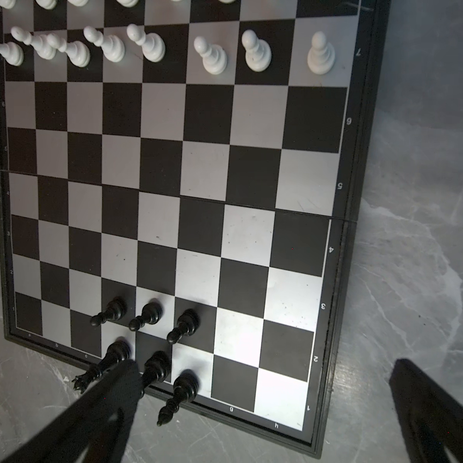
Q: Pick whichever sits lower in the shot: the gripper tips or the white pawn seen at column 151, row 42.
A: the gripper tips
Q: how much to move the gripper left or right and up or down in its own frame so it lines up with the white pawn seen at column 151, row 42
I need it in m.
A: left: 0.072 m and up: 0.111 m
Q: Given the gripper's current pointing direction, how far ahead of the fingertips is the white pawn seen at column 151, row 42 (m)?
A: 0.142 m
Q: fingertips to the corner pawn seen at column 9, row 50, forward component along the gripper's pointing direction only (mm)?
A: 185 mm
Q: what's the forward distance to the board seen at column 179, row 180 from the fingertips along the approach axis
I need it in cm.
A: 12.0 cm
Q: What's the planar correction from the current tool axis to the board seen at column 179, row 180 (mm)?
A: left: 59 mm and up: 29 mm
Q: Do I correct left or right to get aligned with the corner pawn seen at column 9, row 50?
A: left
